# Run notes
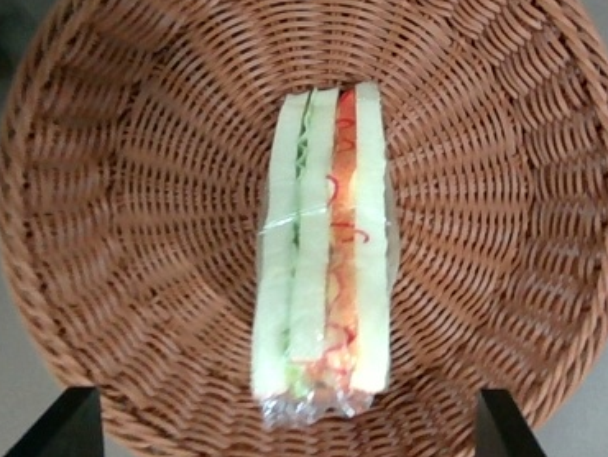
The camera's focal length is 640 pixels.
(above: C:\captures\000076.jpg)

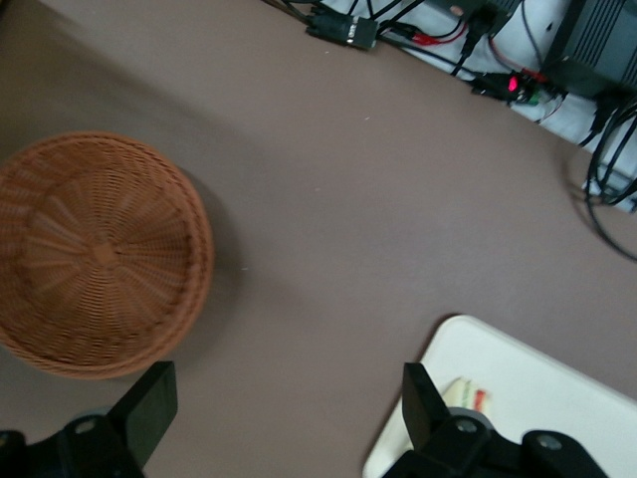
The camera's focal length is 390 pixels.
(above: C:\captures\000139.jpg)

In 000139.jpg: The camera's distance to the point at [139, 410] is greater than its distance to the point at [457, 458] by 2.8 cm.
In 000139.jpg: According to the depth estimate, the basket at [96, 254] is 48.9 cm from the camera.
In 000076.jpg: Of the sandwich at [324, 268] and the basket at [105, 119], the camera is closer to the sandwich.
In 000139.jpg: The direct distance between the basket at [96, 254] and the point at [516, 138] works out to 56.5 cm.
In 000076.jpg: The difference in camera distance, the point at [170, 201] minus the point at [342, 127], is 4.6 cm.
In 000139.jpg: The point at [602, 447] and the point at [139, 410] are 62.4 cm apart.
